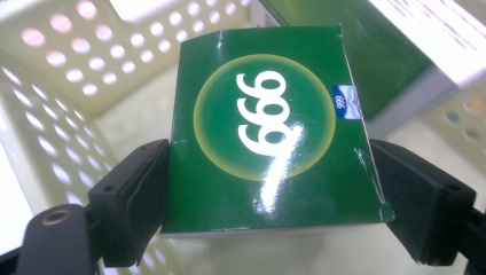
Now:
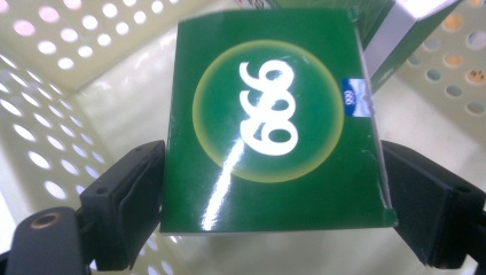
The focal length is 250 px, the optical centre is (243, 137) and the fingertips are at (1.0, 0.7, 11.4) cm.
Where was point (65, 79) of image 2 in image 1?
[87, 104]
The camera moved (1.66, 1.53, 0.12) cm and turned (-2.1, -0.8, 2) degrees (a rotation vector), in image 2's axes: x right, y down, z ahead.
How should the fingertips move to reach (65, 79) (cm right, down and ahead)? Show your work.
Same point in image 1: (87, 104)
Lens distortion: small
Without the rotation = (87, 104) rotated by (2.1, 0.8, -2) degrees = (90, 100)
Disparity in x = 90 - 65 = 25 px
Pixels from centre = 90 - 243 = -153 px
Depth = (focal length * move right - pixels from centre * move ahead) / disparity = (250 * 1.66 - (-153) * 0.12) / 25 = (415 - (-18.36)) / 25 = 433.36 / 25 = 17.3 cm
Right of the camera = (x - centre x) * depth / focal length = (65 - 243) * 17.3 / 250 = -12.3 cm
Down from the camera = (y - centre y) * depth / focal length = (79 - 137) * 17.3 / 250 = -4.0 cm
From the fingertips = (right, down, depth) - fingertips = (-12.3, -4.0, 17.3) - (1.0, 0.7, 11.4) = (-13.3, -4.7, 5.9) cm
Would closing now pinch that exact spot? no
